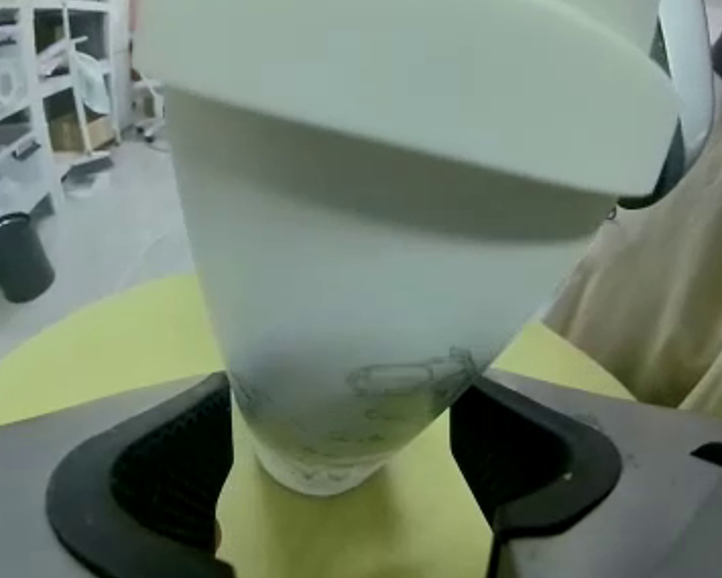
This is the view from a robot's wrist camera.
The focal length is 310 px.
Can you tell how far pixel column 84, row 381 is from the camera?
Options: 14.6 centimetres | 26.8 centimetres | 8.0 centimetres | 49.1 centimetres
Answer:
14.6 centimetres
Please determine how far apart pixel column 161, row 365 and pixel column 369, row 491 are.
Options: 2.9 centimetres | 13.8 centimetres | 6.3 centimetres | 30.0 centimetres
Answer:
13.8 centimetres
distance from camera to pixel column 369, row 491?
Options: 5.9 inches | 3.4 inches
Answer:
5.9 inches
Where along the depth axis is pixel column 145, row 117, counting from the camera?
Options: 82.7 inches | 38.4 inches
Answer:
82.7 inches
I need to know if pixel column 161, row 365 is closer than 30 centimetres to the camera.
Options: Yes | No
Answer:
Yes
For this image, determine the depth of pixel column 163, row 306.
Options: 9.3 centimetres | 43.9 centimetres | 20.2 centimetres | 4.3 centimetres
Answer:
20.2 centimetres
